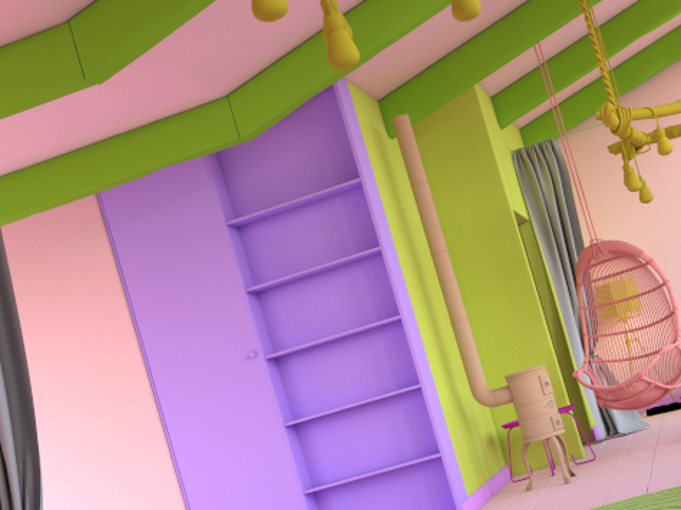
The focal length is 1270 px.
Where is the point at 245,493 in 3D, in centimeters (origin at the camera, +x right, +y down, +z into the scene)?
(-64, 161, 851)

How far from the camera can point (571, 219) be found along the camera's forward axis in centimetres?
1162

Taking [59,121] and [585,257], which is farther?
[585,257]

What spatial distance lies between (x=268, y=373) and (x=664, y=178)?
20.5ft

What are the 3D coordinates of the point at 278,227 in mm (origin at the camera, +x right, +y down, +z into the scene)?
(-419, -187, 8793)

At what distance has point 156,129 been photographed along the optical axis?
7.94 meters

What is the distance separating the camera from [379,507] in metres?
8.52

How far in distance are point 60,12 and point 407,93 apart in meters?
4.21

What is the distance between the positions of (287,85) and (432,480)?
2781mm

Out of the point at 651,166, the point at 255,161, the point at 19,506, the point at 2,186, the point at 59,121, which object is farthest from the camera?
the point at 651,166

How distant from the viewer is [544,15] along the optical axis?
9.36 m

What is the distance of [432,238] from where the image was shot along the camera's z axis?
9.03m

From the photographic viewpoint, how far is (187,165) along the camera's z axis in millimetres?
8716

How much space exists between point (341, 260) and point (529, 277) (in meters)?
2.40

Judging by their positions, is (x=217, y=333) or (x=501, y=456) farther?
(x=501, y=456)

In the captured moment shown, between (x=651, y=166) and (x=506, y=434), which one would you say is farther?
(x=651, y=166)

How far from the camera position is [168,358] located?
8698 millimetres

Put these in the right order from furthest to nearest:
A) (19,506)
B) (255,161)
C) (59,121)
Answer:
1. (255,161)
2. (59,121)
3. (19,506)

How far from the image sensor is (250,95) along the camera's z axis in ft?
25.5

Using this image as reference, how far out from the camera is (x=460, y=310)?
8967 mm

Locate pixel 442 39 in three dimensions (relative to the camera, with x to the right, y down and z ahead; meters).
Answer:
(0.73, -1.52, 9.14)

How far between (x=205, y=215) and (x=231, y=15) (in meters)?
2.14

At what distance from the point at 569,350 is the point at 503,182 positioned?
2112 millimetres
